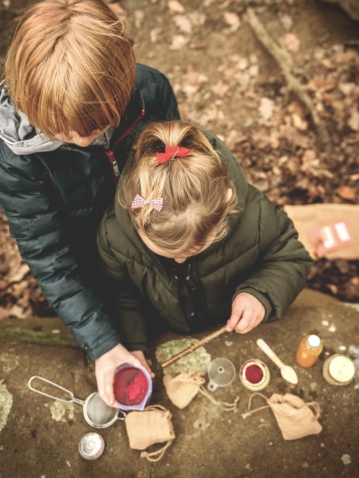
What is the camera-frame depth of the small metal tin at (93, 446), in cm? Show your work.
Edge pixels: (91, 432), (91, 460)
True span across the view ~ 16.1 cm
Apparent span = 460 - 432 = 28 px
Focal length ~ 360 px
Distance = focal length * true span / apparent span = 360 * 16.1 / 28 = 207.0 cm
